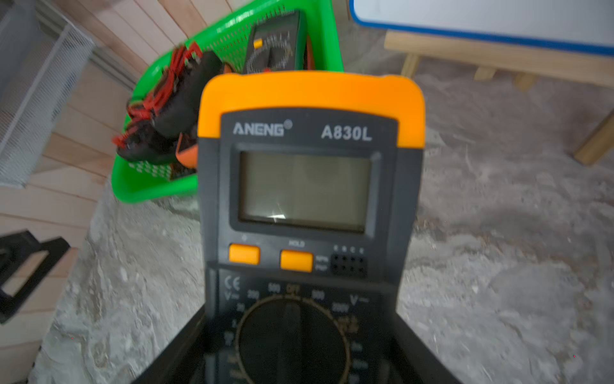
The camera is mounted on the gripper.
Which one's further back, point (354, 149) or point (282, 41)? point (282, 41)
What depth would a depth sensor at the camera report for point (314, 44)? 32.3 centimetres
Going by depth from the camera, is point (522, 204) the nearer one relative to point (321, 117)? (Y/N) N
Please report the distance between the lens and point (440, 194). 24.2 centimetres
What's the z-distance of point (287, 104) from the camera? 6.4 centimetres
